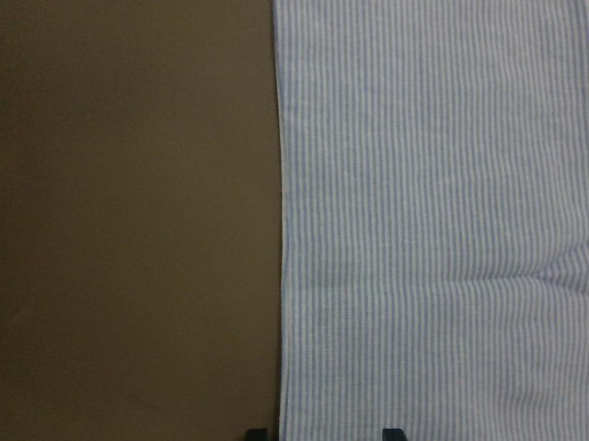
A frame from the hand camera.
- What depth does the camera see pixel 155,185 at?
- Its depth is about 14.8 cm.
- Report the depth value at pixel 121,238.
- 14.5 cm from the camera.
- Which is the more distant of pixel 498,124 and pixel 78,369?
- It would be pixel 498,124.
- In this picture, how far from the camera is pixel 185,122?
- Pixel 185,122 sits about 15.1 cm away.
- What's the depth of pixel 293,329 in this frame?
- About 14.8 cm.
- Depth estimate for pixel 563,219, please.
- Estimated at 16.5 cm.
